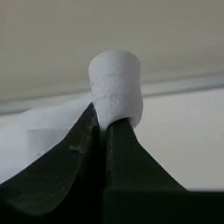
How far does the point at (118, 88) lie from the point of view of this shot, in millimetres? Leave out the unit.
142

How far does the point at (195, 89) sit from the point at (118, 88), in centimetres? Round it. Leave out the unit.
59

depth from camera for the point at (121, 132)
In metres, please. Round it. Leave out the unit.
0.12

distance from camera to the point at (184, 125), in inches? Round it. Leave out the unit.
27

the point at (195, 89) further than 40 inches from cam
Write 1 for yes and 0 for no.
0

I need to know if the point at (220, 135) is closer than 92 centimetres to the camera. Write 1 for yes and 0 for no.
1

